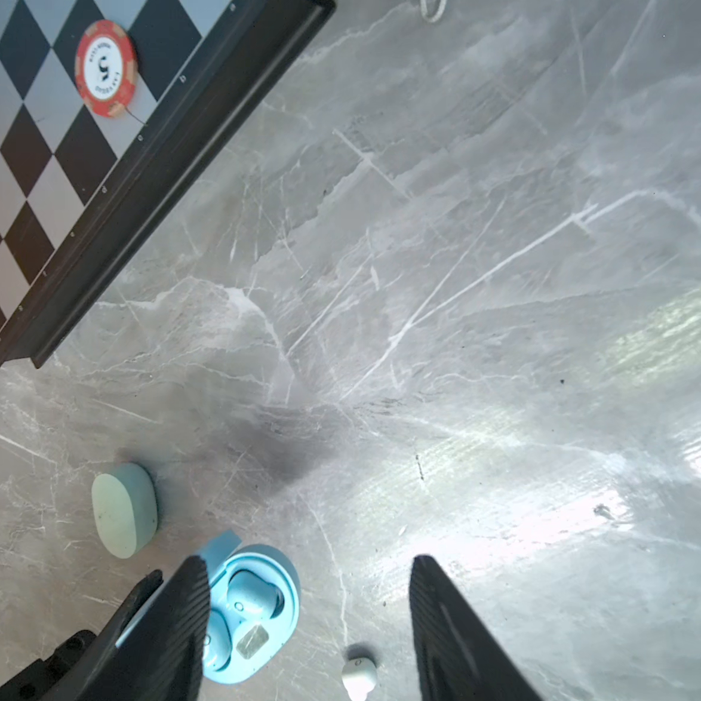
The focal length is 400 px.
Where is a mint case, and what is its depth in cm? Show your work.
Position in the image: (123, 508)
Opposite edges: (118, 465), (133, 553)
Apparent size = sqrt((133 - 118)^2 + (553 - 465)^2) = 89 px
Physical size ≈ 5.8 cm
Depth = focal length * physical size / apparent size = 400 * 5.8 / 89 = 26.1 cm
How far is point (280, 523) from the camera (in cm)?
25.2
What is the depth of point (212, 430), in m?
0.263
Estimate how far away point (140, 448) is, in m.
0.293
